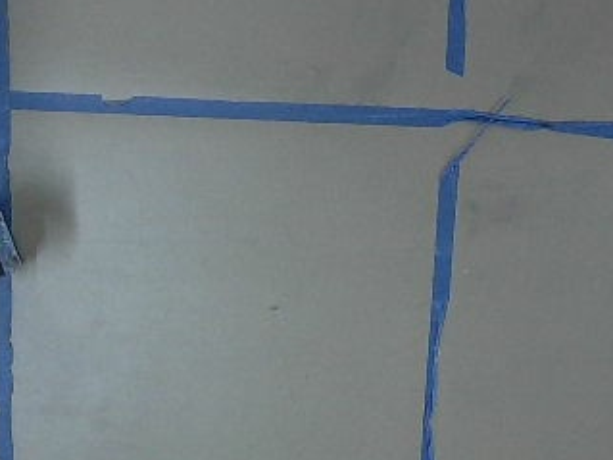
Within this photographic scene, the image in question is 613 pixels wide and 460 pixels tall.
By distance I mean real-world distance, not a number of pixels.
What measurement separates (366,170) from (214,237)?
0.091 metres

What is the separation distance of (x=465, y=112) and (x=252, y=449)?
225mm

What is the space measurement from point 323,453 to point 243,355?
74 millimetres

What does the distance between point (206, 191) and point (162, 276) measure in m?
0.054

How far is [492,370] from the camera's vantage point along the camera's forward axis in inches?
19.63

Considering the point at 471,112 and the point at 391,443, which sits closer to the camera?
the point at 471,112

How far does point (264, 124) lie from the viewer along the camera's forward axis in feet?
1.590

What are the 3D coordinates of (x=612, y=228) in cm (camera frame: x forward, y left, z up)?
(48.3, -16.8, 0.1)

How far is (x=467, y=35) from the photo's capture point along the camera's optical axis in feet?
1.548

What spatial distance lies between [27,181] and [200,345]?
0.130m

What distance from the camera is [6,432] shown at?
1.703 ft

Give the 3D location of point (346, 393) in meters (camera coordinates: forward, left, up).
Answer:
(0.505, -0.023, -0.093)

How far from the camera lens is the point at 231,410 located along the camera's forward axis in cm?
51.0

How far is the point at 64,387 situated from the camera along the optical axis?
0.513m

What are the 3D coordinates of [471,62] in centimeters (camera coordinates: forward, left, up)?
(47.4, -8.8, 8.9)

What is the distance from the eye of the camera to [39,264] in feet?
1.650

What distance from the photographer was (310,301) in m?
0.498

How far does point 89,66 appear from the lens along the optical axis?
485mm

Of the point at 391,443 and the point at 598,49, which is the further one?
the point at 391,443

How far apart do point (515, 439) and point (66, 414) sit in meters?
0.257

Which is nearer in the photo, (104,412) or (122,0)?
(122,0)
